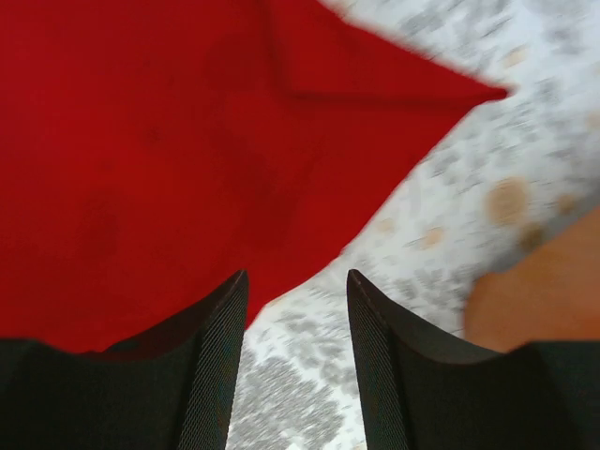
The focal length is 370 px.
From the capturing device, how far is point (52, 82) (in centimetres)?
21.3

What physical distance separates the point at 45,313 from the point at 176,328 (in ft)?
0.73

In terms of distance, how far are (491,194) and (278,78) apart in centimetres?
17.9

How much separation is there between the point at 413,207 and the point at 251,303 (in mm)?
138

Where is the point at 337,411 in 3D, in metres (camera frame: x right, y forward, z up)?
(0.031, 0.313, -0.155)

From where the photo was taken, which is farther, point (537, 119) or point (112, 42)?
point (537, 119)

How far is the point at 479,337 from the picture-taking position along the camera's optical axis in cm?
28.6

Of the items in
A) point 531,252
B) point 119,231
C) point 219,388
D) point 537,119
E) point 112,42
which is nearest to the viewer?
point 219,388

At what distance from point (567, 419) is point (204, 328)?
7.2 centimetres

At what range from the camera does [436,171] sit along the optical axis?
0.27 metres

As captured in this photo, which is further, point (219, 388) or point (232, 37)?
point (232, 37)

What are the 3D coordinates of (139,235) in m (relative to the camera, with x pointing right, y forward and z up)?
(-0.107, 0.244, -0.004)

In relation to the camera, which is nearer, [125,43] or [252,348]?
[125,43]

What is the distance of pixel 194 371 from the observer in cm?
7.3

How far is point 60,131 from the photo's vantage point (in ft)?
0.72

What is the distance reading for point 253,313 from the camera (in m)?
0.27

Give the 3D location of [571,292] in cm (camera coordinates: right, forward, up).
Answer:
(17.2, 23.2, -4.1)

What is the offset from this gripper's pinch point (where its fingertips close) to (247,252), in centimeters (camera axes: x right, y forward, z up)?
(-3.5, 11.0, 0.3)

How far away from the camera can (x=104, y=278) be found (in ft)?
0.81

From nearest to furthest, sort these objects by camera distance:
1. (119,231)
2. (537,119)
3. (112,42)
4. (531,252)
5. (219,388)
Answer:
(219,388) < (112,42) < (119,231) < (537,119) < (531,252)

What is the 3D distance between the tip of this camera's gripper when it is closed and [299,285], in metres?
0.13

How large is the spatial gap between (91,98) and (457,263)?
0.28m

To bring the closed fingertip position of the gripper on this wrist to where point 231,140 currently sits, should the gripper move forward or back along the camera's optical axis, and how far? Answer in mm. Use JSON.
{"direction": "forward", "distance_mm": 87}

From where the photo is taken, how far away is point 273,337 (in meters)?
0.28

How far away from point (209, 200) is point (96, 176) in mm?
71

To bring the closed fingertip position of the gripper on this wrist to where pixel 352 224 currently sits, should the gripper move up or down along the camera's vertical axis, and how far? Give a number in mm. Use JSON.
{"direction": "up", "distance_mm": 22}

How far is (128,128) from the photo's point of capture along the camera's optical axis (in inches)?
8.87
